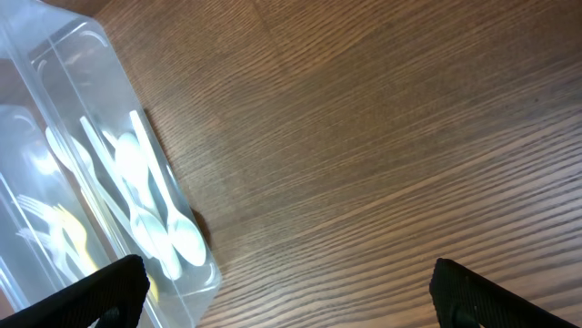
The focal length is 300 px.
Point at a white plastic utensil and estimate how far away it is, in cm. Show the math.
Position in the image: (150, 233)
Edge pixels: (82, 127), (178, 277)
Size in the image = √((178 − 82)² + (277 − 127)²) = 178 px
True size ≈ 18.7 cm
Distance = focal length × true size / size in the image = 300 × 18.7 / 178 = 31.5 cm
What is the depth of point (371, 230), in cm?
25.7
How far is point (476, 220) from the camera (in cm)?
23.3
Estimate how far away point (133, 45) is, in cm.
27.0
